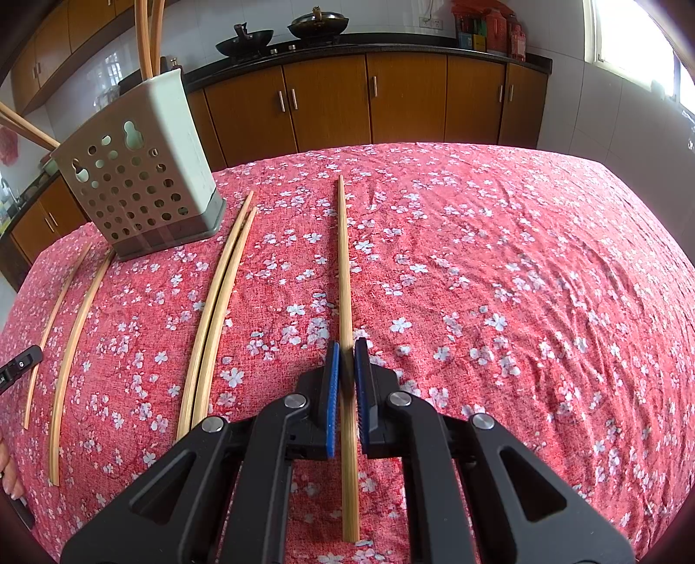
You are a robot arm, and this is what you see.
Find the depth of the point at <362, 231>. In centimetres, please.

19.0 centimetres

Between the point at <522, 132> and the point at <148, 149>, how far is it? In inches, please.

73.2 inches

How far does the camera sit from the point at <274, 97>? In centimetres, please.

98.1 centimetres

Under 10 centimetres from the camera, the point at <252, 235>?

no

